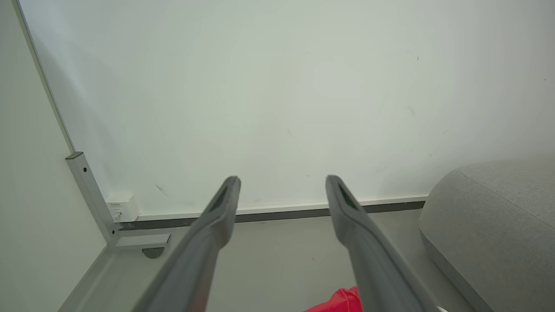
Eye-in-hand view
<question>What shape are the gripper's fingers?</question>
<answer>Long and narrow with rounded tips</answer>
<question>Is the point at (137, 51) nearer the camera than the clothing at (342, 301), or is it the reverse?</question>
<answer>The clothing at (342, 301).</answer>
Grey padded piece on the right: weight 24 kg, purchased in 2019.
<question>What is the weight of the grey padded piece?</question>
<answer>The grey padded piece weighs 24 kg.</answer>
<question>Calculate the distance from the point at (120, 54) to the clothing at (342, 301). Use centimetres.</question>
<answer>Approx. 83.0 cm.</answer>
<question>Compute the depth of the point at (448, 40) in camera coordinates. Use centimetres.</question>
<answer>Approx. 63.4 cm.</answer>
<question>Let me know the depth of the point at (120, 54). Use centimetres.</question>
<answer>Approx. 57.1 cm.</answer>
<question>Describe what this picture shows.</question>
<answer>Two grey gripper fingers point towards a pale wall, with a grey padded piece on the right, a metal bracket on the left and something bright red at the bottom.</answer>
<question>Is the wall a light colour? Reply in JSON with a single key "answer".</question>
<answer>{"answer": "yes"}</answer>
